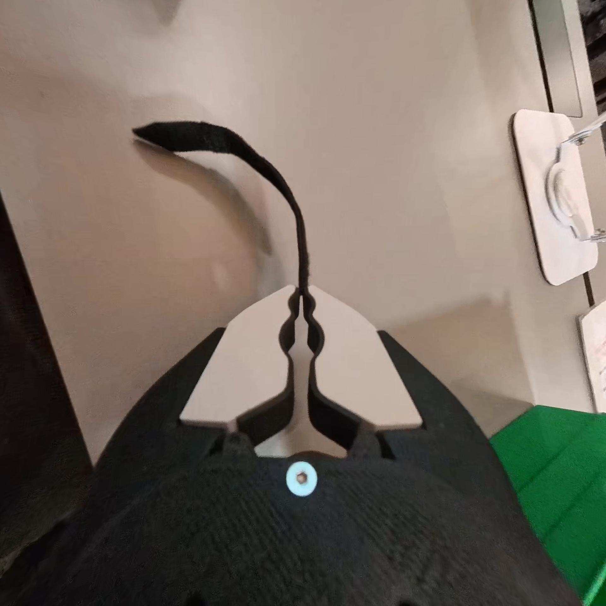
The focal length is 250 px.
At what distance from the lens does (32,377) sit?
0.121 m

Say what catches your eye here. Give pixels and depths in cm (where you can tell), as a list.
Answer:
- beige table [410,164]: 23.5 cm
- thin black strap [295,210]: 16.7 cm
- clear clip [550,203]

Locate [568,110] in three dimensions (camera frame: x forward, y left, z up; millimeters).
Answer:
(384, -401, 290)

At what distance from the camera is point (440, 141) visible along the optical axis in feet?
0.834

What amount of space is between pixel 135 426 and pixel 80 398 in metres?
0.095

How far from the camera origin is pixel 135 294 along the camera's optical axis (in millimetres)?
139

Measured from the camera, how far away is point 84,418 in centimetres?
12.7

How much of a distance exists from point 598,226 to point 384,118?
439mm

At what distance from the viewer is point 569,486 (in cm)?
17.9

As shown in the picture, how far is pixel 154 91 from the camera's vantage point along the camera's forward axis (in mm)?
148

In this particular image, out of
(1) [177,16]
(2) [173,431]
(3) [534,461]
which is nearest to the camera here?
(2) [173,431]

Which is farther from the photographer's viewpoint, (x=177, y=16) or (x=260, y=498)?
(x=177, y=16)

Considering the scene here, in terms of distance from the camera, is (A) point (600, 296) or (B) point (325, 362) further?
(A) point (600, 296)

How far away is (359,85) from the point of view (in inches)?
8.42

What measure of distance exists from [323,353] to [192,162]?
0.476 feet

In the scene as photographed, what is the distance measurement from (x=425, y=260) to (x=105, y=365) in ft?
0.820

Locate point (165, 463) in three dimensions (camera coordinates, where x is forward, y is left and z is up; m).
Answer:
(0.056, 0.030, -0.035)

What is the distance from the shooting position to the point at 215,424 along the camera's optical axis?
64 millimetres
